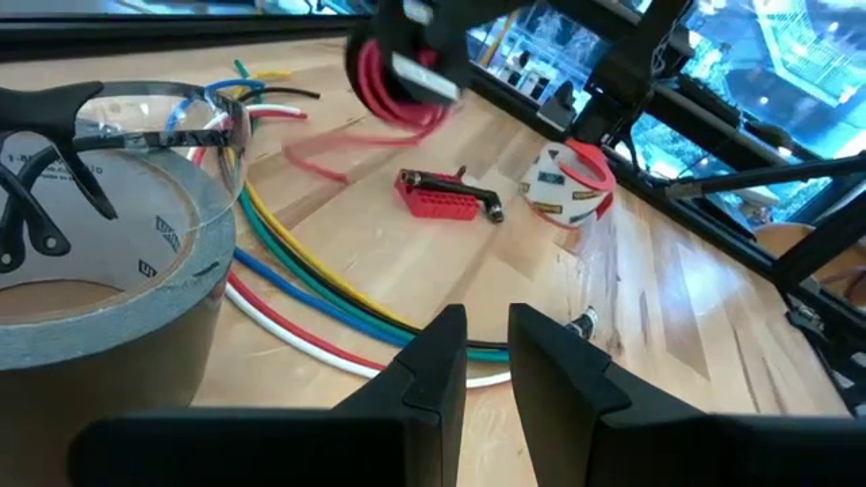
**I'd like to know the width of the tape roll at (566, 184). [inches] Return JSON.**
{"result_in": 3.1}

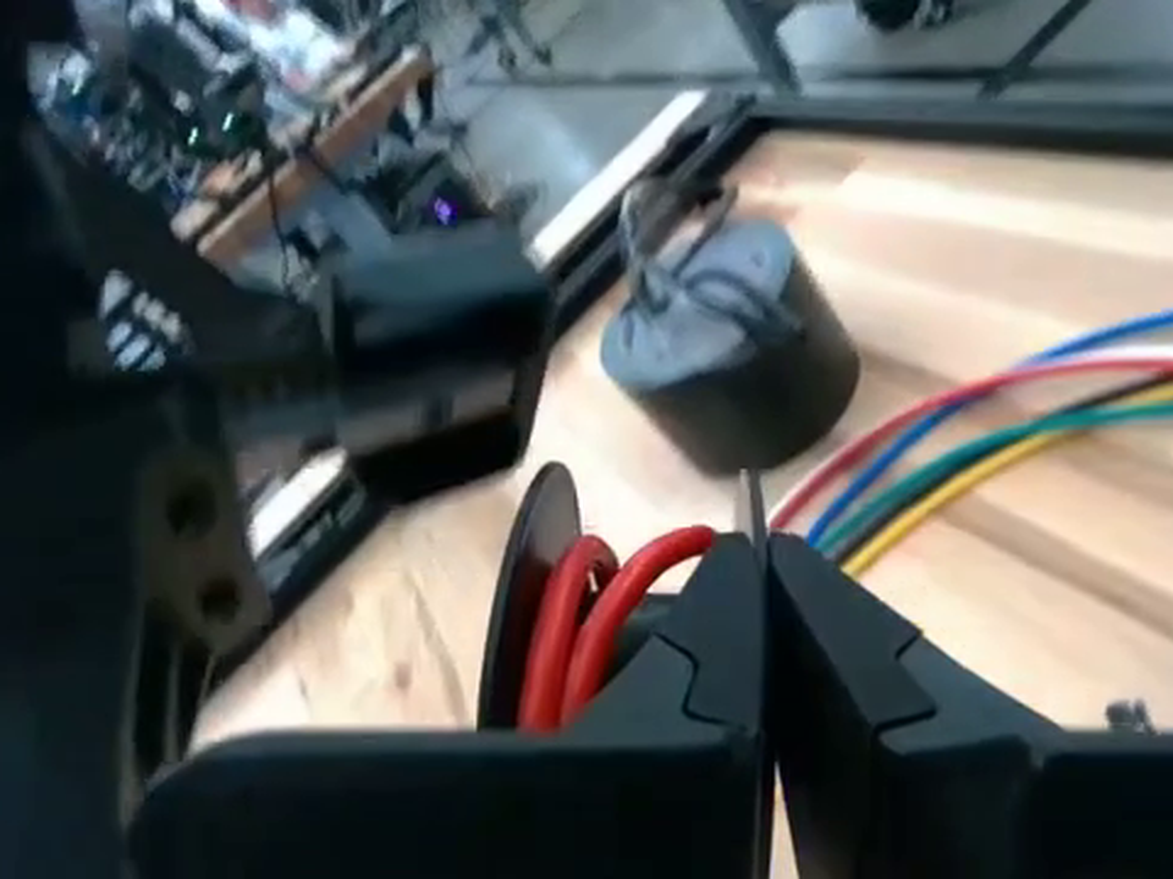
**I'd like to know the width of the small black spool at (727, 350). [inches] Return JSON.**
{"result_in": 5.2}

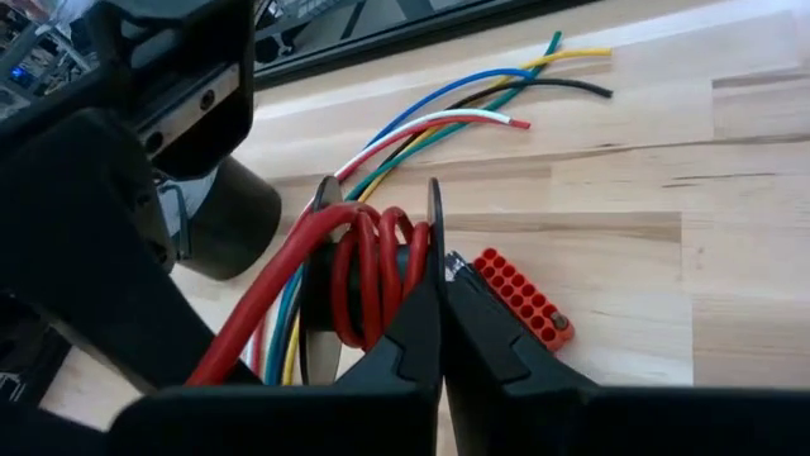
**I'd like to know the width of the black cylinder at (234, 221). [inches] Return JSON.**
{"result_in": 2.6}

